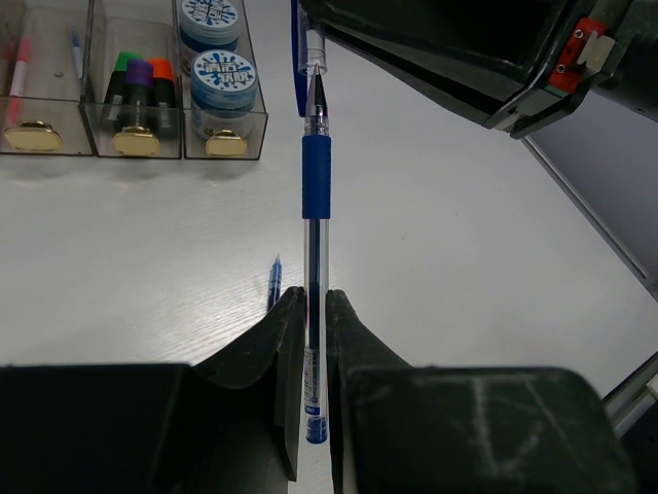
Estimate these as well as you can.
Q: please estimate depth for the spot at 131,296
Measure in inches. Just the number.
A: 13.0
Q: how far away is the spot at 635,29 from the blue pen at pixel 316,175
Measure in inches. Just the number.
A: 4.1
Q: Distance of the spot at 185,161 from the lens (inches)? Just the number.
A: 16.2
